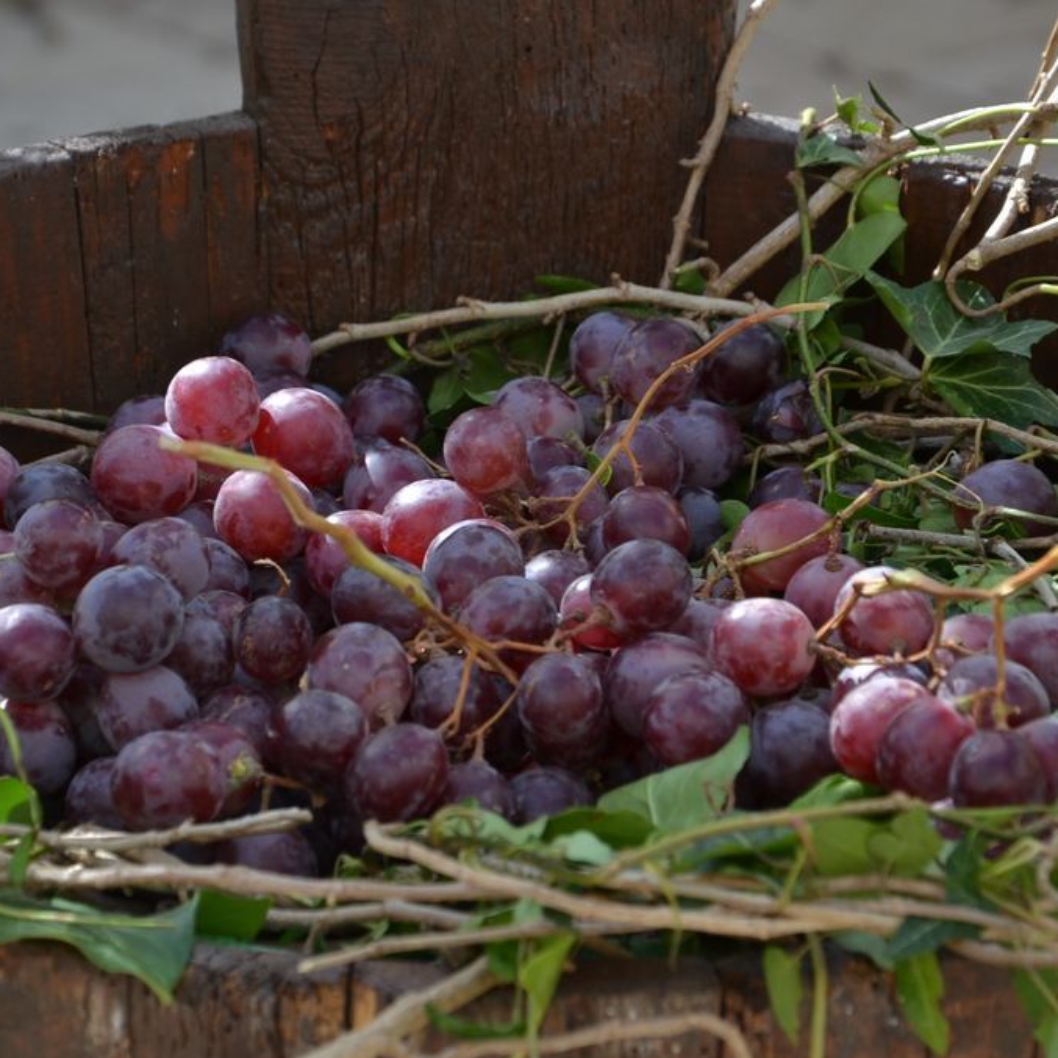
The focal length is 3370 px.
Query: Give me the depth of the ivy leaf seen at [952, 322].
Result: Roughly 85.7 centimeters from the viewpoint.
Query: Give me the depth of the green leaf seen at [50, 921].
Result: Roughly 64.3 centimeters from the viewpoint.
